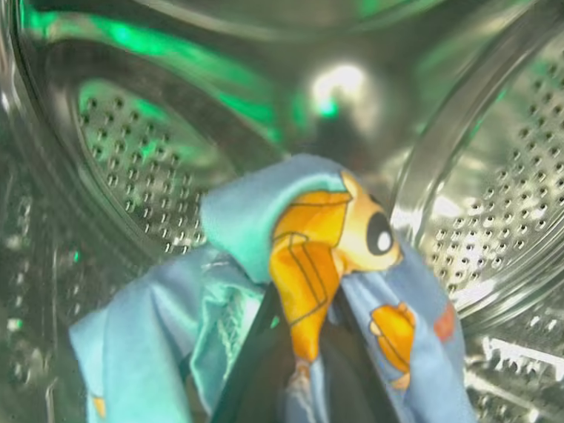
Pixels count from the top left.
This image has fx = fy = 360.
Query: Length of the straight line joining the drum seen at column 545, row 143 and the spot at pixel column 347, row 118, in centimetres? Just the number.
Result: 16.3
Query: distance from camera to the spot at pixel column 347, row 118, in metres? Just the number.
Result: 0.284
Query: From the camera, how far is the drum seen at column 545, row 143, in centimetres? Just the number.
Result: 27.4
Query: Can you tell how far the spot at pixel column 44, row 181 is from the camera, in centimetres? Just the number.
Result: 30.8
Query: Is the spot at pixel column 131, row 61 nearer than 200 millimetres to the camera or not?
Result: No.
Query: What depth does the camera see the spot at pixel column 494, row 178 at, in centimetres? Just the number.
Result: 29.1
